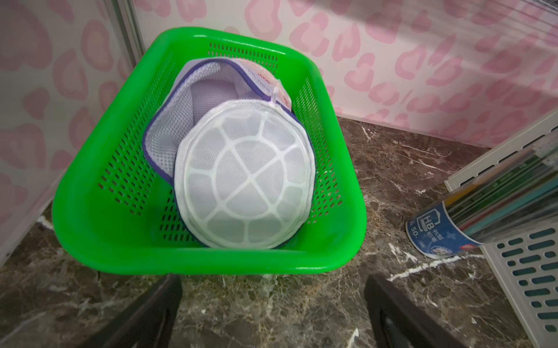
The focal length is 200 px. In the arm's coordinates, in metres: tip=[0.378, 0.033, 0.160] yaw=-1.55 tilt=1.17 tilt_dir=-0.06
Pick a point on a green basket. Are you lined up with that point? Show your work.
Green basket: at (211, 262)
Spot straight below the gripper: (245, 317)
Error right in the picture: about -0.036 m
Error up in the picture: about 0.023 m
Picture right, in the arm's axes = (cos(yaw), sin(yaw)) = (cos(-1.55), sin(-1.55)) = (0.021, -1.000)
Picture up, in the arm's axes = (-sin(yaw), cos(yaw)) = (1.000, 0.021)
Move = error right * picture right + error up * picture up = -0.036 * (0.021, -1.000) + 0.023 * (1.000, 0.021) = (0.022, 0.036) m
Target = tip + move = (0.378, 0.033) + (0.022, 0.036) = (0.400, 0.069) m
Length of the move = sqrt(0.022^2 + 0.036^2) = 0.042 m
Lined up (within 0.02 m)? 0.042 >= 0.02, so no
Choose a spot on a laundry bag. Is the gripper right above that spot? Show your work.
Laundry bag: at (245, 177)
Spot straight below the gripper: (245, 317)
Error right in the picture: about -0.017 m
Error up in the picture: about 0.122 m
Picture right, in the arm's axes = (cos(yaw), sin(yaw)) = (cos(-1.55), sin(-1.55)) = (0.021, -1.000)
Picture up, in the arm's axes = (-sin(yaw), cos(yaw)) = (1.000, 0.021)
Move = error right * picture right + error up * picture up = -0.017 * (0.021, -1.000) + 0.122 * (1.000, 0.021) = (0.122, 0.020) m
Target = tip + move = (0.378, 0.033) + (0.122, 0.020) = (0.500, 0.053) m
Length of the move = sqrt(0.122^2 + 0.020^2) = 0.124 m
Lined up (within 0.02 m)? 0.124 >= 0.02, so no
